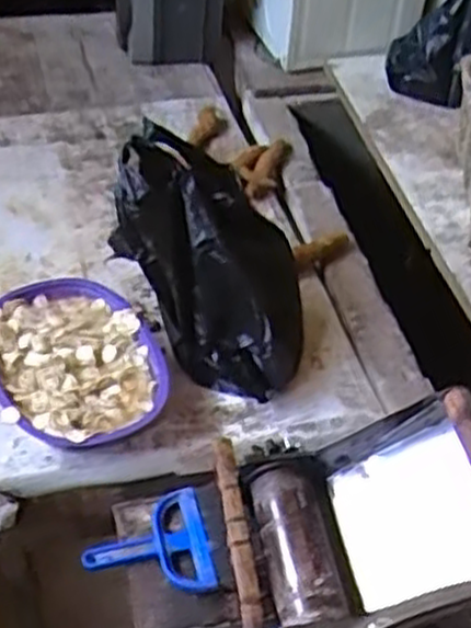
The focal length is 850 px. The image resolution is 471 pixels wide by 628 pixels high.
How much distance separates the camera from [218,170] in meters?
1.112

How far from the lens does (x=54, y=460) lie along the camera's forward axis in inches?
41.53

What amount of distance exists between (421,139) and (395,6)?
309 mm

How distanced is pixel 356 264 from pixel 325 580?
0.775 m

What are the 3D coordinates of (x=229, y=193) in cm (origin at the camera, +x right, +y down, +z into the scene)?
(-0.8, -15.5, 111.0)

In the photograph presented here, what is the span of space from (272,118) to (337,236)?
1.373ft

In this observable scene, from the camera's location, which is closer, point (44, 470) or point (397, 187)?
point (44, 470)

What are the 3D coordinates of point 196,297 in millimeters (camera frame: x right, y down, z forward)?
(-51, -21, 1106)

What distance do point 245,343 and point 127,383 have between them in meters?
0.166

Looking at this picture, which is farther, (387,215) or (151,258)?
(387,215)

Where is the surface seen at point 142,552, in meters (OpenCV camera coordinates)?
(-0.105, 0.271, 0.948)

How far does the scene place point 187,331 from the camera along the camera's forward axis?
3.713 feet

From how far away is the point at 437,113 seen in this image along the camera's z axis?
1.674 metres

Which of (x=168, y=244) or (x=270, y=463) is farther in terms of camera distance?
(x=168, y=244)

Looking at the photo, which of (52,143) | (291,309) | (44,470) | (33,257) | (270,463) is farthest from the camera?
(52,143)

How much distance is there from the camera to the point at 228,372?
45.06 inches

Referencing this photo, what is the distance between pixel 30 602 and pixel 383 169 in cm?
98.7

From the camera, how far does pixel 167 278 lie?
110.8cm

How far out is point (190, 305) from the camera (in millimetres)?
1108

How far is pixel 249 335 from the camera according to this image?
1131mm

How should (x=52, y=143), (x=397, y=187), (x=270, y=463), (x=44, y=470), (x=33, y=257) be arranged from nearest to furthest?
(x=270, y=463)
(x=44, y=470)
(x=33, y=257)
(x=397, y=187)
(x=52, y=143)

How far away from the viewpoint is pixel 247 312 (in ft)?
3.718

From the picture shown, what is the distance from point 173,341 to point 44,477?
10.30 inches
